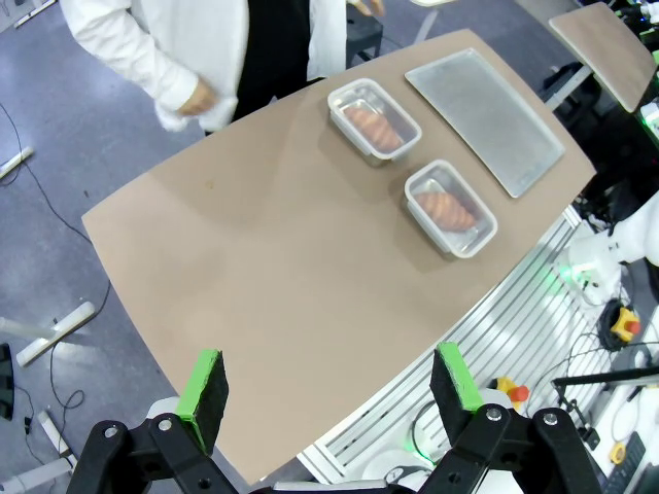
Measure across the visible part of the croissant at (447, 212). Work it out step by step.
True size ≈ 10.9 cm
Edge pixels: (429, 193), (465, 231)
Apparent size = sqrt((465 - 429)^2 + (231 - 193)^2) = 52 px
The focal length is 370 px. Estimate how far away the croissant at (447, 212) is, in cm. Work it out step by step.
Depth = focal length * true size / apparent size = 370 * 10.9 / 52 = 77.6 cm
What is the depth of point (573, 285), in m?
0.91
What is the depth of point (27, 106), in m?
1.58
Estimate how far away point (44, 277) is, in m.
1.37
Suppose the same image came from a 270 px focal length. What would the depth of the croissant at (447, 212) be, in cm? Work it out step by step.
Depth = focal length * true size / apparent size = 270 * 10.9 / 52 = 56.6 cm
